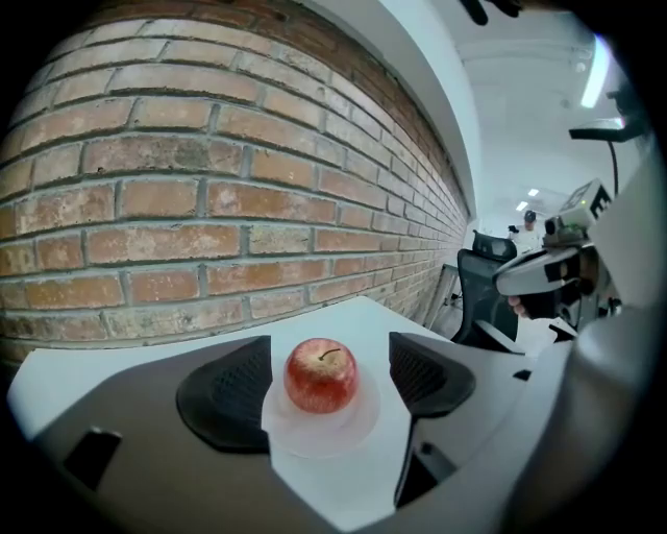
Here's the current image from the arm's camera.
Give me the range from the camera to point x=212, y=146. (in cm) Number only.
14.6
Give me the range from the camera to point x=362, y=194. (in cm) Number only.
34.4
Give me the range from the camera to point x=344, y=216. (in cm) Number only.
32.9
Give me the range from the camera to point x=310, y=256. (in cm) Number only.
30.0
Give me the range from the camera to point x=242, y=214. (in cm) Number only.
20.2
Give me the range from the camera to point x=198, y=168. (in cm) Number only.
14.6
